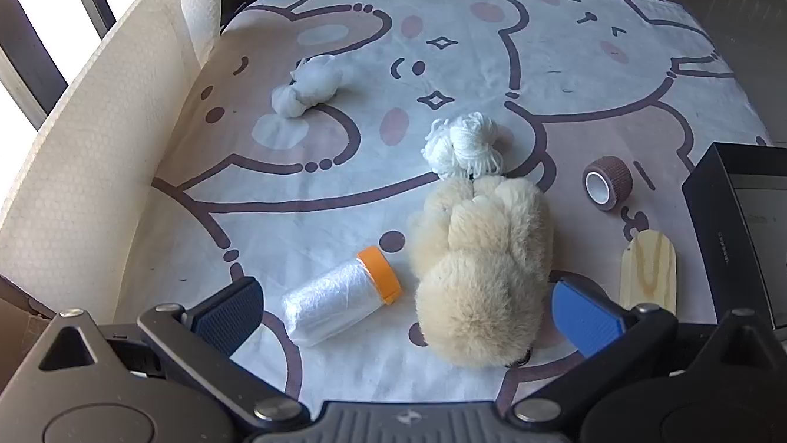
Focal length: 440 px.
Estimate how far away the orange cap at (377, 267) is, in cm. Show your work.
Actual size: about 4.3 cm
Edge pixels: (366, 248), (396, 299)
Apparent size = sqrt((396 - 366)^2 + (299 - 248)^2) = 59 px
Depth = focal length * actual size / apparent size = 440 * 4.3 / 59 = 32.1 cm
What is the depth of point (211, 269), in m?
0.357
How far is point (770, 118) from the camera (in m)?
0.677
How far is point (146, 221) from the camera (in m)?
0.396
